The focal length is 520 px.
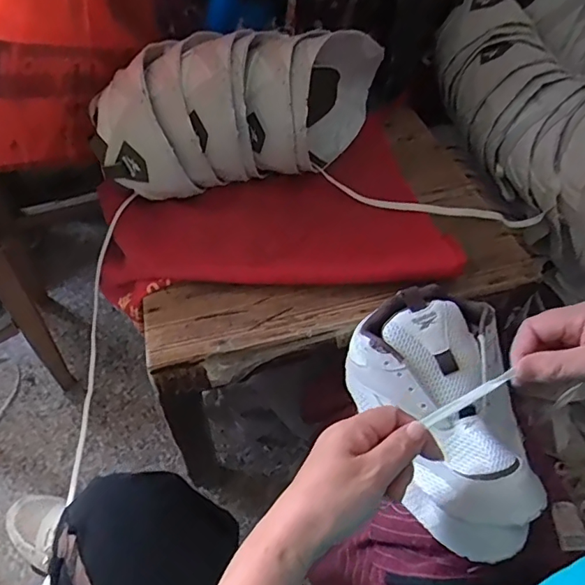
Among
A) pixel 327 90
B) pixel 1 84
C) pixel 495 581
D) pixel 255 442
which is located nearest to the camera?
pixel 495 581

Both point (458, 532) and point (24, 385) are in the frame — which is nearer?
point (458, 532)

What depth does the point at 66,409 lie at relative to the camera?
92.4 cm

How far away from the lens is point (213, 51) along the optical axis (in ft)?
1.661

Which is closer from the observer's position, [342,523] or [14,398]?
[342,523]

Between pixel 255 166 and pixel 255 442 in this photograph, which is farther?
pixel 255 442

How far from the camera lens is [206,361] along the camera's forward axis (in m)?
0.495

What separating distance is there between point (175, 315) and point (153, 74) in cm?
24.2

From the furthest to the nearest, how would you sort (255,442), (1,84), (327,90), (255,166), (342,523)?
(255,442) > (327,90) > (255,166) > (1,84) > (342,523)

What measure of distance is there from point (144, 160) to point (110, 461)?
581 millimetres

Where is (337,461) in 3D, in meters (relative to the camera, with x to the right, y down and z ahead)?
(0.030, 0.114, 0.345)

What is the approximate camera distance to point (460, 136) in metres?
0.733

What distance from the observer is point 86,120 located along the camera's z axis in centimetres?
55.8

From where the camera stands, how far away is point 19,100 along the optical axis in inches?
19.32

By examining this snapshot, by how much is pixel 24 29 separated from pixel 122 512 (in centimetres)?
42.2

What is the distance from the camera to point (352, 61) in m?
0.612

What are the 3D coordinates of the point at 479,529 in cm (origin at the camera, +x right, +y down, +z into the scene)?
(15.0, 19.0, 41.2)

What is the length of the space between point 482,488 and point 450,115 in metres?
0.525

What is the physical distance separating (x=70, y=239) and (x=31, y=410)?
1.288 feet

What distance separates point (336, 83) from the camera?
25.21 inches

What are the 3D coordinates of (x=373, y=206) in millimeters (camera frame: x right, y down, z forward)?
(96, -103, 613)

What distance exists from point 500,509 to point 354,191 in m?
0.372

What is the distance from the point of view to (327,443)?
0.359 metres
